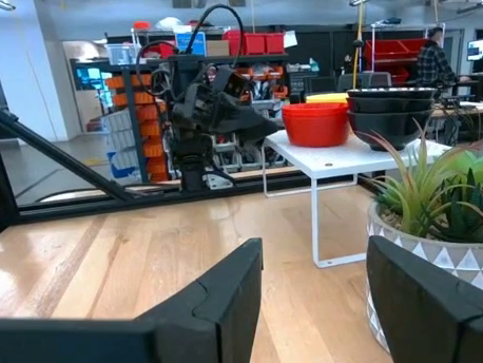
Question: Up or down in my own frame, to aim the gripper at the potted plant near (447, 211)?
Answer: Move down.

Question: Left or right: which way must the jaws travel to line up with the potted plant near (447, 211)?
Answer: The potted plant near (447, 211)? right.

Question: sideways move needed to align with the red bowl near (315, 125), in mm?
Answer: Just about 43 mm to the right.

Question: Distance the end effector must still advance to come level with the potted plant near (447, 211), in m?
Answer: Approx. 0.142 m.

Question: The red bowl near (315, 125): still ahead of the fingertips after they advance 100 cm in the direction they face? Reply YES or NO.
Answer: NO

